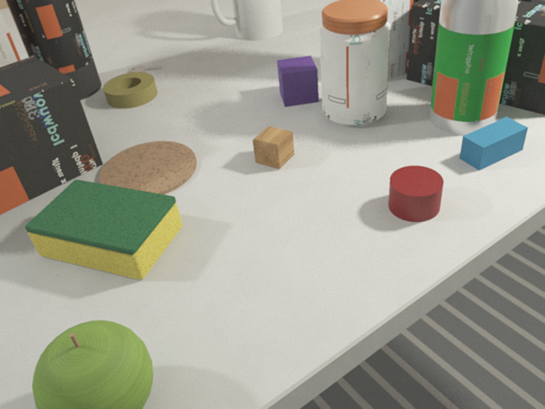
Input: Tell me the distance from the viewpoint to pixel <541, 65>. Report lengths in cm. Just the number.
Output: 52.8
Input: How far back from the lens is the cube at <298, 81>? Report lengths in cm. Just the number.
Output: 60.3
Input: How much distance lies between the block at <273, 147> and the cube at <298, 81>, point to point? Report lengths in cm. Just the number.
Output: 13.2
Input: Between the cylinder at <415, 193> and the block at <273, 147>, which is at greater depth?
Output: block
